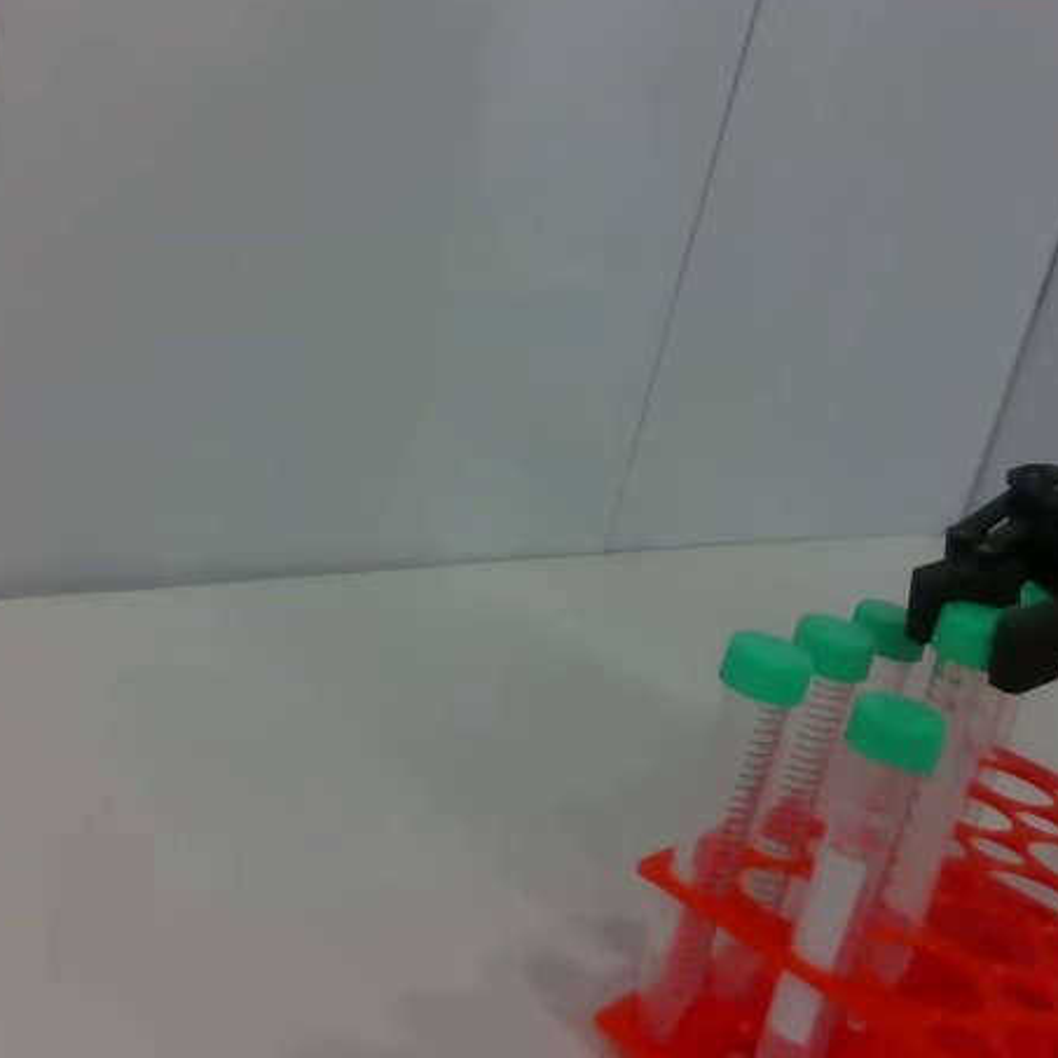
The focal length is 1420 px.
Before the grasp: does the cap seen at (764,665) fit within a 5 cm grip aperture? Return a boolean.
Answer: true
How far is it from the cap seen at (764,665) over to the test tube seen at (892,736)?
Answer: ~4.0 cm
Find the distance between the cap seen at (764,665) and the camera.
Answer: ~34.6 cm
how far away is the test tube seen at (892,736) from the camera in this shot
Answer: ~31.4 cm
